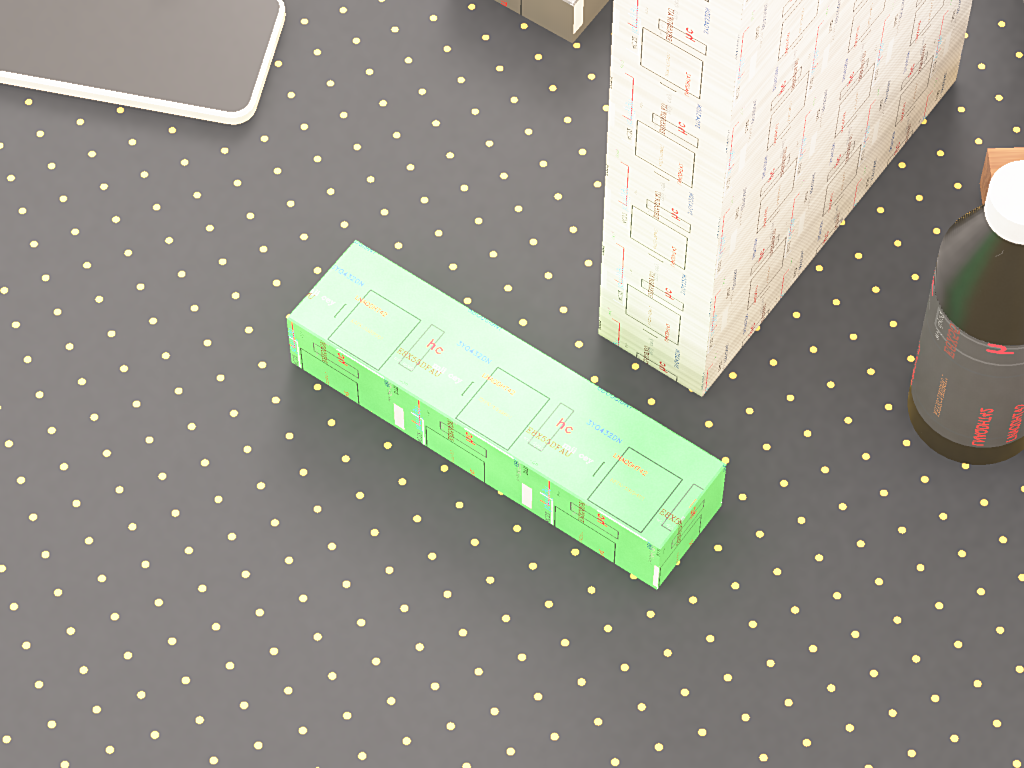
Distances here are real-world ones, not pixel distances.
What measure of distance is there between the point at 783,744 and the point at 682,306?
0.183 metres

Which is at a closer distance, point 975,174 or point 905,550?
point 905,550

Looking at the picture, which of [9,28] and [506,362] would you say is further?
[9,28]

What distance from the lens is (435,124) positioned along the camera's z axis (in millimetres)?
1394

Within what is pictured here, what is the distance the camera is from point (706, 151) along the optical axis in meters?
1.174

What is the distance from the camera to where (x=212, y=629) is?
4.152 feet

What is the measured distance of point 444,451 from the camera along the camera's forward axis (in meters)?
1.301

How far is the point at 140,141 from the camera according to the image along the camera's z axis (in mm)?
1389

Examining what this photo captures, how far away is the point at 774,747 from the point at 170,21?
44.1cm

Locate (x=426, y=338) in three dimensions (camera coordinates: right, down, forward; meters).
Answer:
(-0.036, -0.019, 1.293)

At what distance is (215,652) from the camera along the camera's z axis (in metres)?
1.260

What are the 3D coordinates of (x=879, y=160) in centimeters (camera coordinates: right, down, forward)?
(16.2, -9.8, 136.5)

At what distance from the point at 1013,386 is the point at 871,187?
0.525 ft

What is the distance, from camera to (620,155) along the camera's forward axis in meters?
1.215

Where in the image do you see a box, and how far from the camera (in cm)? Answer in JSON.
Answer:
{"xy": [507, 413], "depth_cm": 127.5}

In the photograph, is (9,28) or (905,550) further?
(9,28)

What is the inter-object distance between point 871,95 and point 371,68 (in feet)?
0.798

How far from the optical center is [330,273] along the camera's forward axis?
1309 millimetres
